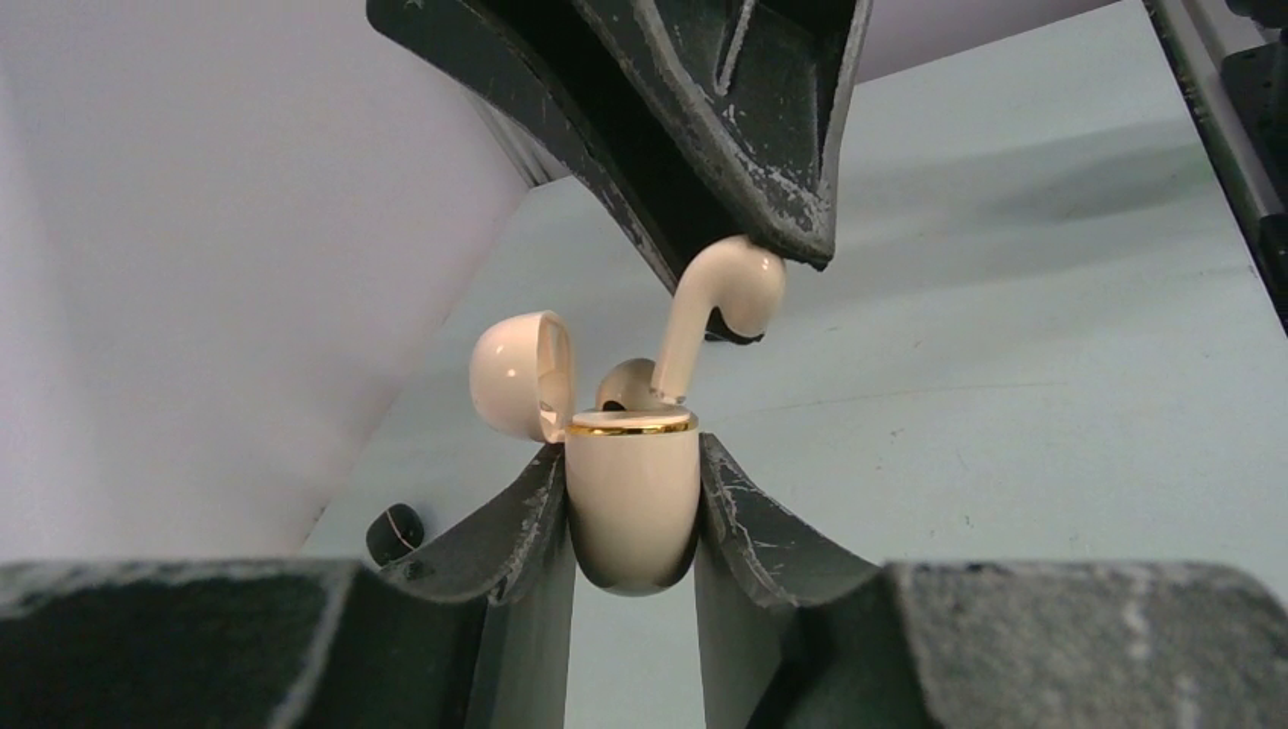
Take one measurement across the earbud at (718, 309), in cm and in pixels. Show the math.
Actual span: about 3.0 cm
Edge pixels: (663, 402), (757, 246)
Span in pixels = sqrt((757 - 663)^2 + (402 - 246)^2) = 182 px
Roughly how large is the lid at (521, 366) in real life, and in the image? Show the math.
Actual span: about 2.0 cm
Edge pixels: (521, 316), (521, 436)
Span in pixels = 436 - 316 = 120 px
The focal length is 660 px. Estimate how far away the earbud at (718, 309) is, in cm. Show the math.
Distance from the camera = focal length * actual span / span in pixels = 660 * 3.0 / 182 = 10.9 cm
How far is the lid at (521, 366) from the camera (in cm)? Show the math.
Distance from the camera = focal length * actual span / span in pixels = 660 * 2.0 / 120 = 11.0 cm
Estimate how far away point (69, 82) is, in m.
0.505
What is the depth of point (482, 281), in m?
0.797
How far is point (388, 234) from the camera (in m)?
0.734
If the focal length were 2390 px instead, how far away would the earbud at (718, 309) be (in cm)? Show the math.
Distance from the camera = focal length * actual span / span in pixels = 2390 * 3.0 / 182 = 39.4 cm
